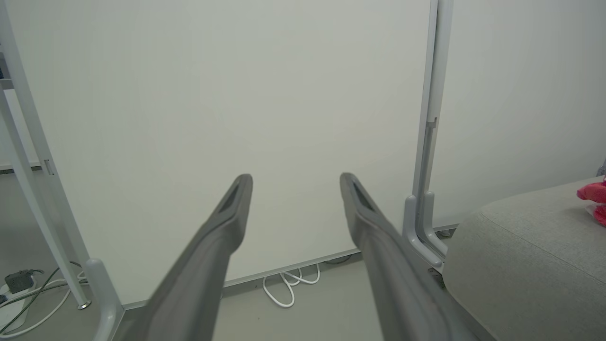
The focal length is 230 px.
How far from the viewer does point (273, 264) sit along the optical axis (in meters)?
0.72

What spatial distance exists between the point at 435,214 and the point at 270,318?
680 mm

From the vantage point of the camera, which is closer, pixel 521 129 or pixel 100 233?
pixel 100 233

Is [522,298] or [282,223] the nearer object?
[522,298]

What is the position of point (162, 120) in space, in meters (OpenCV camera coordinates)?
(-0.322, -0.099, 0.522)

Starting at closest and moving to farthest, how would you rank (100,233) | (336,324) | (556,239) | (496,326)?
(556,239) → (496,326) → (100,233) → (336,324)

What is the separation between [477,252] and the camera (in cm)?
48.6

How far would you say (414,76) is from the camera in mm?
669

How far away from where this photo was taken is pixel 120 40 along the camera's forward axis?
0.46 m

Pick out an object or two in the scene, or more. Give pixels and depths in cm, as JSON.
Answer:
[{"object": "pale panel", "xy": [236, 94], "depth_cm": 55.1}]

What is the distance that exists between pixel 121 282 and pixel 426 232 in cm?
98.1

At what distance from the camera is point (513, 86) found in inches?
30.70

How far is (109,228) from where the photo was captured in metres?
0.56

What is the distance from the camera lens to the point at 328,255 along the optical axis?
30.38 inches

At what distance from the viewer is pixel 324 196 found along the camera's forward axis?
2.296ft

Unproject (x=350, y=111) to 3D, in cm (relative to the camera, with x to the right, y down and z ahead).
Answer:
(13.1, -14.4, 64.4)

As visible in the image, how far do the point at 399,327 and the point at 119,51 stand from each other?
636 millimetres

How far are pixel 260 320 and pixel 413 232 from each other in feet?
1.93
